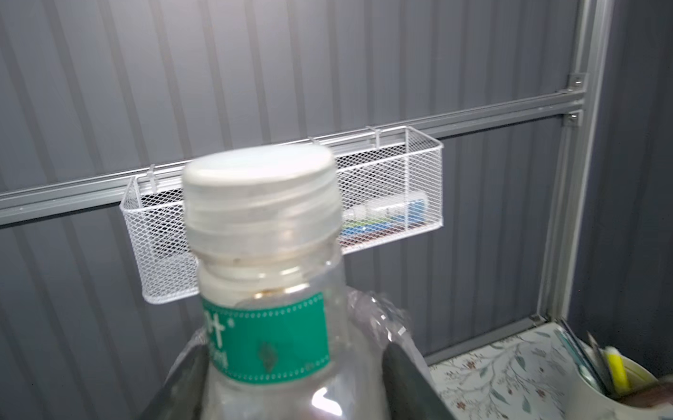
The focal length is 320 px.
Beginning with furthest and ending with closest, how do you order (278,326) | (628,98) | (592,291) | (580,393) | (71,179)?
(592,291) > (628,98) > (580,393) > (71,179) > (278,326)

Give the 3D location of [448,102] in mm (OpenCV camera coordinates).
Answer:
(185, -172, 559)

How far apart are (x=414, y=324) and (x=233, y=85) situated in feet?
1.838

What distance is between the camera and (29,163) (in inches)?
13.71

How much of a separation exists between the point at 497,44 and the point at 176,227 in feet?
1.874

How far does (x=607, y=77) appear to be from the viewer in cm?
62.4

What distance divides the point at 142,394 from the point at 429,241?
561 mm

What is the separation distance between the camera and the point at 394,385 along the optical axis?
0.088m

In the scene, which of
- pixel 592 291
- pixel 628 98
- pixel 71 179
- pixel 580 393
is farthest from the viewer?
pixel 592 291

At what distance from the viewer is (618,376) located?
55.9 centimetres

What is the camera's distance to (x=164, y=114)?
0.389m

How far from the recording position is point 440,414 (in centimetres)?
7.5

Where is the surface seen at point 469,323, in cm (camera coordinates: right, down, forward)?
(28.3, 22.8, 77.2)

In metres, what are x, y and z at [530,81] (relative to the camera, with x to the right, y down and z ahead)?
(0.345, -0.220, 0.614)

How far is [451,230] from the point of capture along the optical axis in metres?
0.661

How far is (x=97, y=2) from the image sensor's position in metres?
0.320

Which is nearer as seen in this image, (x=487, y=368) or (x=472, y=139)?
(x=472, y=139)

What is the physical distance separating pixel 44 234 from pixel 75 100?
0.572 feet

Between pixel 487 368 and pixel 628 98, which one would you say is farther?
pixel 487 368

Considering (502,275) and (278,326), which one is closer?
(278,326)

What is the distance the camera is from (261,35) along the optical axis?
0.404 metres

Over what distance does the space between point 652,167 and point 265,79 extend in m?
0.653

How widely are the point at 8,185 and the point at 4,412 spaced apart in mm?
331
